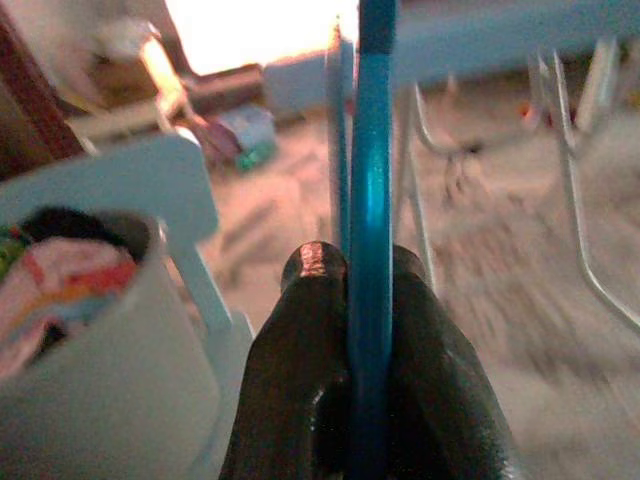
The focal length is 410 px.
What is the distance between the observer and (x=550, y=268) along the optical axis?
1.070 metres

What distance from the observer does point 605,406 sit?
2.583ft

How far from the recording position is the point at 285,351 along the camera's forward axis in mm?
61

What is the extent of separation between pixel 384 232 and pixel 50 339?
40.0 centimetres

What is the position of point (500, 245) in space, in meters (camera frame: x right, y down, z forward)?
(0.519, 0.017, 1.181)

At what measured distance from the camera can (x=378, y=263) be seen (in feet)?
0.208

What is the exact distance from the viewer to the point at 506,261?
3.701ft

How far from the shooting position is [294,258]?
87 millimetres

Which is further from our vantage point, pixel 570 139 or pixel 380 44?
pixel 570 139

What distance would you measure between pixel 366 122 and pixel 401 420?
0.050 meters

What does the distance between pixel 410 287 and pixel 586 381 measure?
96.6 cm

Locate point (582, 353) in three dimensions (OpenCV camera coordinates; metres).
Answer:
(0.565, 0.247, 0.875)

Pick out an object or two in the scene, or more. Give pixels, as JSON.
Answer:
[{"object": "blue hanger", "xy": [370, 200]}]

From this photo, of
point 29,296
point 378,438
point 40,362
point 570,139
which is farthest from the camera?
point 570,139

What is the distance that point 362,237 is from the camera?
0.212 feet

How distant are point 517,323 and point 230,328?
2.206ft

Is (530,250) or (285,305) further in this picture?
(530,250)

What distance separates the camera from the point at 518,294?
1.031 meters
